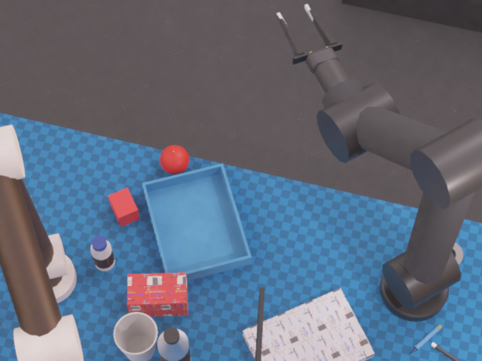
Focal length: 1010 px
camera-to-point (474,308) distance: 2.10 m.
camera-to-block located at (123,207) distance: 2.15 m.
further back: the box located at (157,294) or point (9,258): The box located at (157,294).
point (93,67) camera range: 3.31 m.
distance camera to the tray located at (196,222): 2.18 m.
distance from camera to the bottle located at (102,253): 2.06 m.
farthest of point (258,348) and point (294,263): Point (294,263).
